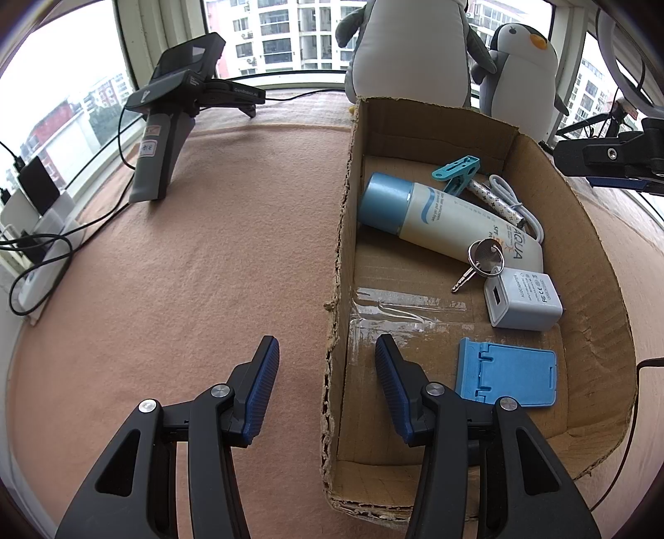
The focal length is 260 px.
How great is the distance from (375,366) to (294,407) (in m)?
0.047

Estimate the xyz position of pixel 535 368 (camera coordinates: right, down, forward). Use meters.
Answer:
(0.122, 0.054, 0.106)

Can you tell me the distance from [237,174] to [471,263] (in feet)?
0.687

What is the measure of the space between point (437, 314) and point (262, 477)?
132 millimetres

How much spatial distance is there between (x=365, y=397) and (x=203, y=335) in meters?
0.099

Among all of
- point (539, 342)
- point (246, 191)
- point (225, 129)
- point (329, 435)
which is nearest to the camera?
point (329, 435)

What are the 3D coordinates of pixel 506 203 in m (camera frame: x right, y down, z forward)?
(0.150, -0.061, 0.171)

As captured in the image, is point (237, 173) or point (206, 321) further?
point (237, 173)

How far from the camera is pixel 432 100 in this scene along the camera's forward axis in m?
0.250

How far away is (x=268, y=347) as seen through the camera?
0.108m

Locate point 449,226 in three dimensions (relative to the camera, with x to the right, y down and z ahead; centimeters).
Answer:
(7.4, -3.0, 14.2)

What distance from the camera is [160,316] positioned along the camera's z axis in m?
0.144

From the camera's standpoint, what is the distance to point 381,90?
0.255m

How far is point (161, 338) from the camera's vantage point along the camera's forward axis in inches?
5.33

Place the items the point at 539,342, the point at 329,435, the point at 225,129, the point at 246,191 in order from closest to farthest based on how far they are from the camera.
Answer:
1. the point at 329,435
2. the point at 539,342
3. the point at 246,191
4. the point at 225,129

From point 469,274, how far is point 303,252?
10.7cm

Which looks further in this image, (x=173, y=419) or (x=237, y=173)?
(x=237, y=173)

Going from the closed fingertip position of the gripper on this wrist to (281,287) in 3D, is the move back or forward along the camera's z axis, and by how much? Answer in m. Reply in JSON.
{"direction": "forward", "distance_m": 0.023}

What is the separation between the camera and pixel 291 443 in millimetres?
107

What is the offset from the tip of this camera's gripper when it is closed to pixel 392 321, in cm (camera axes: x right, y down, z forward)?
(3.6, -1.0, 0.6)

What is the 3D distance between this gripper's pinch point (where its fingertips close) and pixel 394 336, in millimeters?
36

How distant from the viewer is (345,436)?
105 mm

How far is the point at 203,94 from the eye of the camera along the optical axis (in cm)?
19.4

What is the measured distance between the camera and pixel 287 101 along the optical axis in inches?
12.95

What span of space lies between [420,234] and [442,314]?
0.164ft

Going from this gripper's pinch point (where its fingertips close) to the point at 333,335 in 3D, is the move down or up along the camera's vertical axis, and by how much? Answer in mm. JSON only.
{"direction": "up", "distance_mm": 17}
